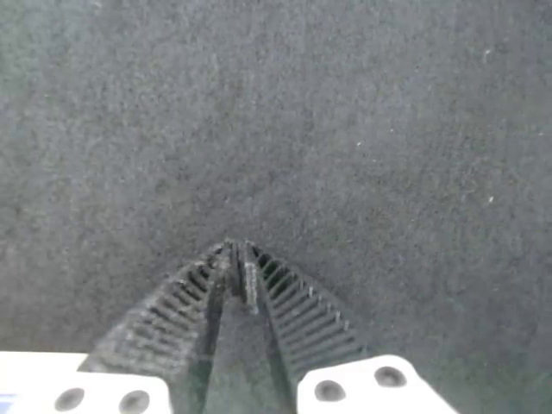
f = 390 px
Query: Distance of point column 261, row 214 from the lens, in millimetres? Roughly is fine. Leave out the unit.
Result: 131
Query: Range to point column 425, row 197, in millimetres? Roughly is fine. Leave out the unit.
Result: 132
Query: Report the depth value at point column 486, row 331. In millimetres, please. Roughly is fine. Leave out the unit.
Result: 137
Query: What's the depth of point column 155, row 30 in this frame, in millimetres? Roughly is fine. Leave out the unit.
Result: 124
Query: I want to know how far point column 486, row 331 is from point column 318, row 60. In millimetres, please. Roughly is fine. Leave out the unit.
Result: 109
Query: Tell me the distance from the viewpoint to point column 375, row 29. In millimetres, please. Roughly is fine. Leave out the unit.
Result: 126
